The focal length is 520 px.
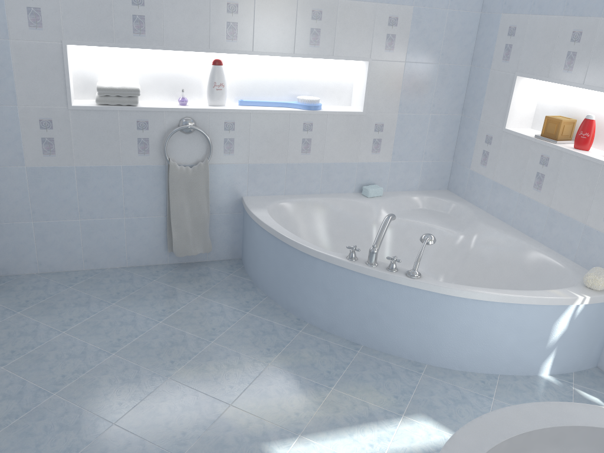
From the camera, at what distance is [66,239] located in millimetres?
3134

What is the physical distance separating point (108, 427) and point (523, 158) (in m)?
2.63

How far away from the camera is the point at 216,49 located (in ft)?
9.80

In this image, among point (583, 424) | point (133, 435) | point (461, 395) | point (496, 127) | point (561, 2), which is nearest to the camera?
point (583, 424)

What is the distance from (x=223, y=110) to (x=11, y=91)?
44.1 inches

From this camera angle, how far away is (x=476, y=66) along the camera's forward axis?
3.49 metres

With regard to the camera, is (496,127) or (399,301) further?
(496,127)

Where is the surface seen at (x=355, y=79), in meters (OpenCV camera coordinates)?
(0.36, -0.98, 3.50)

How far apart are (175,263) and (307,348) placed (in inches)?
47.2

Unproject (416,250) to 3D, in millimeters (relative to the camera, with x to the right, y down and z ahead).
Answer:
(759, 158, 3461)

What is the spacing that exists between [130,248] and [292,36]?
1.63 meters

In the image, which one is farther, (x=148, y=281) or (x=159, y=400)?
(x=148, y=281)

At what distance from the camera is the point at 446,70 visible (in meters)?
3.50

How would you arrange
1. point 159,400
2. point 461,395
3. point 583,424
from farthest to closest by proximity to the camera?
point 461,395 > point 159,400 > point 583,424

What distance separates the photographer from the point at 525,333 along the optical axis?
2.49 metres

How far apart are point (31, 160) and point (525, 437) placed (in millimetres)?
2808

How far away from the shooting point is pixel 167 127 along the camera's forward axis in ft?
10.1

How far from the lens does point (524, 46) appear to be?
3077 millimetres

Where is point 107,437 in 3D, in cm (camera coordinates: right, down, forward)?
(-75, 82, 202)

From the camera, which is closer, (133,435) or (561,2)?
(133,435)

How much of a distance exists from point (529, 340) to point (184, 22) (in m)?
2.44

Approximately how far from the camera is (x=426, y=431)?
218 cm

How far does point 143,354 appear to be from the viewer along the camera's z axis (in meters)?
2.51
